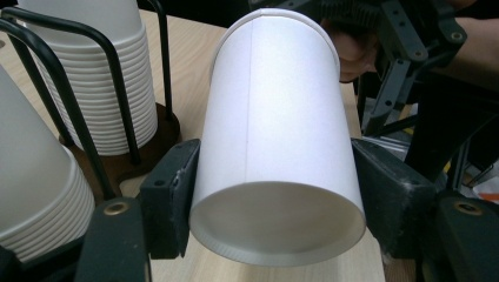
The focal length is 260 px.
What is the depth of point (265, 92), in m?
0.077
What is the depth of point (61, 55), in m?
0.158
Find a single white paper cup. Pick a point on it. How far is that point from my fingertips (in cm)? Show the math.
Where the fingertips would meet: pixel (271, 158), depth: about 11.4 cm
Single white paper cup: pixel (277, 135), depth: about 6.7 cm
Forward = object depth - fingertip depth = 6.7 - 11.4 = -4.7 cm
Right of the fingertips: about -0.2 cm
Down from the fingertips: about -0.9 cm
Distance = sqrt(forward^2 + right^2 + down^2) = sqrt((-4.7)^2 + (-0.2)^2 + (-0.9)^2) = 4.8 cm
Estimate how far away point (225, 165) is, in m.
0.066
